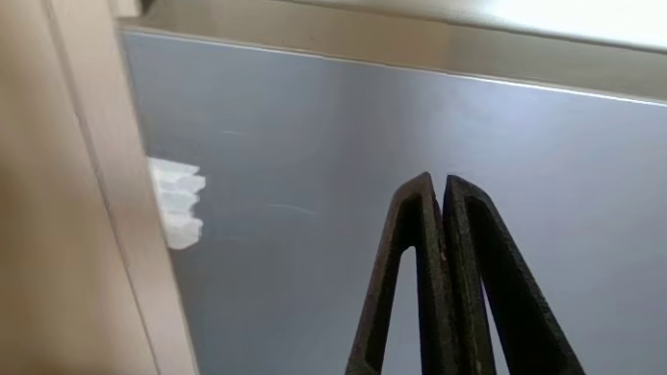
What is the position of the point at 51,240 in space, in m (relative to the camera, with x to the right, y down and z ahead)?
(-0.286, 0.055, 0.656)

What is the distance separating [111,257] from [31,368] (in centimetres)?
31.5

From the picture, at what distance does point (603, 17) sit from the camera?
386 millimetres

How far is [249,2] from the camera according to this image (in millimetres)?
408

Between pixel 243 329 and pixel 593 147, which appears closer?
pixel 593 147

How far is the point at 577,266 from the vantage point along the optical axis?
1.443 ft

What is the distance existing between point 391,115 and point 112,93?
0.251 metres

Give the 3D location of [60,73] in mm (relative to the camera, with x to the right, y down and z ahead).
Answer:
(-213, -89, 511)

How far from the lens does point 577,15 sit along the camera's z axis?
0.389m

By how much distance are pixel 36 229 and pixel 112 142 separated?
0.167 meters

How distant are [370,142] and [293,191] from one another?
0.236 feet

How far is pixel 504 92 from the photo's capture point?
358 millimetres

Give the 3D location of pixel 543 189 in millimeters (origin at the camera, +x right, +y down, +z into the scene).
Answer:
(138, 2, 398)

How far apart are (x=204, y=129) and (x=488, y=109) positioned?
18.3cm

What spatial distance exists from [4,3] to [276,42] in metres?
0.236

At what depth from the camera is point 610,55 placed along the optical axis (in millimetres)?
377

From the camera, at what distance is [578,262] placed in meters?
0.437

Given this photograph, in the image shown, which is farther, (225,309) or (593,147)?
(225,309)

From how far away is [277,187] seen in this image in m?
0.437

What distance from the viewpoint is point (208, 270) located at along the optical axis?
1.683ft

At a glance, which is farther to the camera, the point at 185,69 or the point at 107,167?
the point at 107,167
